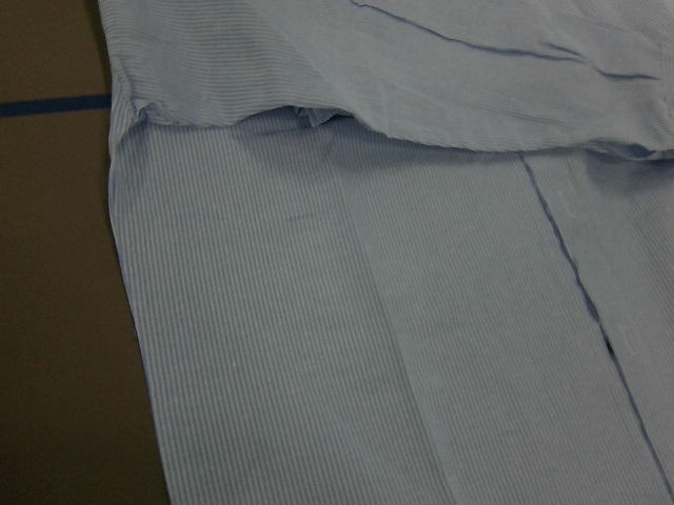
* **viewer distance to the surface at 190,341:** 10 inches.
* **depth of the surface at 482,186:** 12 inches.
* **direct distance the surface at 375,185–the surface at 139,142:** 5 inches.
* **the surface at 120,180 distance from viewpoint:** 11 inches.
